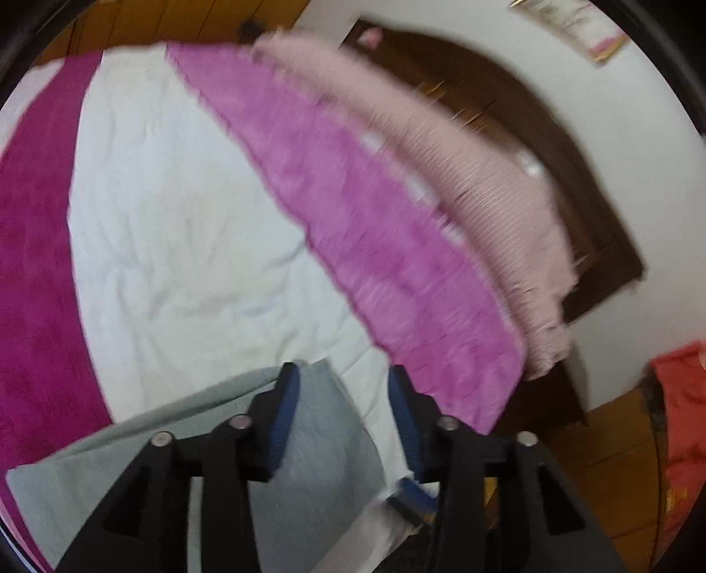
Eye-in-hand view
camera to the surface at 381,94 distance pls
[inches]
I'd estimate 26 in.
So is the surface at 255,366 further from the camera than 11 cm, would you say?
yes
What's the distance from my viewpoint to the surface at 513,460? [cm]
It's 6 cm away.
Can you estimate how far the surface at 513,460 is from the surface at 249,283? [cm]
They're about 26 cm apart.
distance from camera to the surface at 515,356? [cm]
The surface at 515,356 sits about 50 cm away.
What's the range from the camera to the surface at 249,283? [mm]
Estimated at 268 mm.
